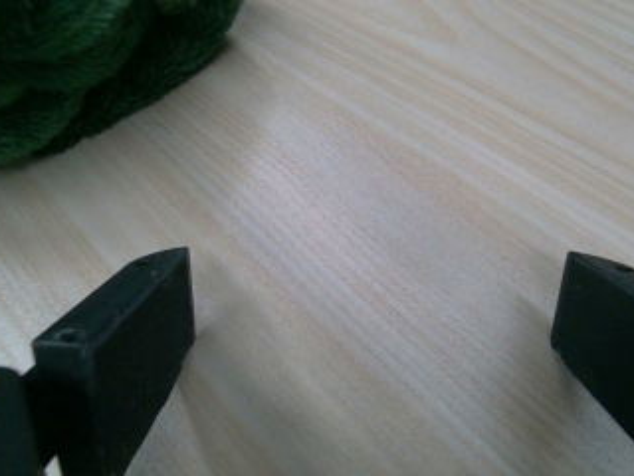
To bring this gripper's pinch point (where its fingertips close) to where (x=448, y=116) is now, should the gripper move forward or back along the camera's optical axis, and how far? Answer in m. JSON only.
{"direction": "forward", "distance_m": 0.021}

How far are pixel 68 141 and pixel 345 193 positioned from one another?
0.085 m

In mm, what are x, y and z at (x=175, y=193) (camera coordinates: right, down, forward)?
(-39, -12, 122)

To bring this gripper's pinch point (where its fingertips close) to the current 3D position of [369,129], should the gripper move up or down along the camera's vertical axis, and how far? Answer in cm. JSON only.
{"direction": "up", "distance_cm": 3.9}

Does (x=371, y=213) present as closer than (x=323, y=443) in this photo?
No

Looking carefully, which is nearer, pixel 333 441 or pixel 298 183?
pixel 333 441

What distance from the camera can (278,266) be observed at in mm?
111

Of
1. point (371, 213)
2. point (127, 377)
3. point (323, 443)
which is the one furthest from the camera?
point (371, 213)

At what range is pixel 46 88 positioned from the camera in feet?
0.372

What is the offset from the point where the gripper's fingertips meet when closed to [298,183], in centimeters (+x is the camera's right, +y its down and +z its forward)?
(-1.8, -2.2, 1.0)

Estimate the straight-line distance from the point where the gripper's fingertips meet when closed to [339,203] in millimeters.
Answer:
18

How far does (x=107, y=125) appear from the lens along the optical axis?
0.134 m

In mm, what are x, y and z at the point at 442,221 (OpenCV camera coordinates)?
(34, -5, 115)

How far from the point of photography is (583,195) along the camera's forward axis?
118 mm

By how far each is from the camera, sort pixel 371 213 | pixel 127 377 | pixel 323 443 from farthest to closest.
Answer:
1. pixel 371 213
2. pixel 323 443
3. pixel 127 377

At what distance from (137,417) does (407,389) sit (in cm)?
5.6

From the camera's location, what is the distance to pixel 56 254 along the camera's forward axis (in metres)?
0.114

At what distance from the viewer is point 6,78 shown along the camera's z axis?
0.107 metres

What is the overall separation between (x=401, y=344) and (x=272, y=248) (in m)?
0.040

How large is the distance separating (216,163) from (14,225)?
56 mm

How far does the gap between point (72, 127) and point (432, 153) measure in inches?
4.26

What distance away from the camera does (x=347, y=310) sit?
0.105 meters

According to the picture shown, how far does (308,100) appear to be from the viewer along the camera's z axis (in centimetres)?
13.7

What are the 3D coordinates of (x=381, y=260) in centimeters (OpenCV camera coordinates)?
(1.7, 0.6, 11.1)

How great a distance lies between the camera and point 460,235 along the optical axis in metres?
0.113
